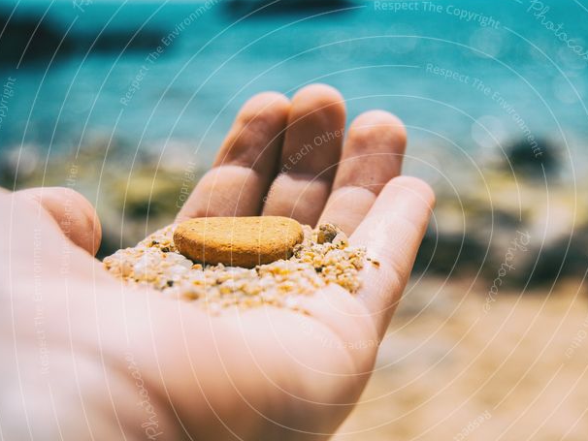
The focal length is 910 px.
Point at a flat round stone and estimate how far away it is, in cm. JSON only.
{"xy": [238, 239], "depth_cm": 24.5}
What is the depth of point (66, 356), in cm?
19.4
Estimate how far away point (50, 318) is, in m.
0.201
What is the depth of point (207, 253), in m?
0.245
